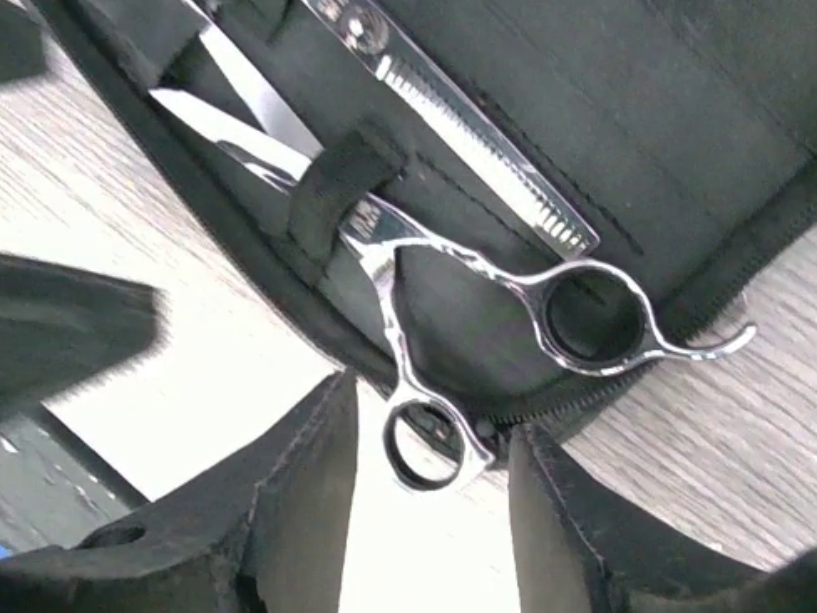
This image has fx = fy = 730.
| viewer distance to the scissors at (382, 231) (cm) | 17.2 |
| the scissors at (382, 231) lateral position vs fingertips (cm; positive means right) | -1.0 |
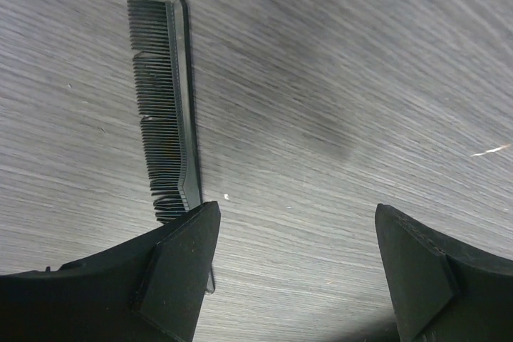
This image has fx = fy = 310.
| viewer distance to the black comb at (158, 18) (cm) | 11.7 |
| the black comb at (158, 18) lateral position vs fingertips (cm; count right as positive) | -5.2 |
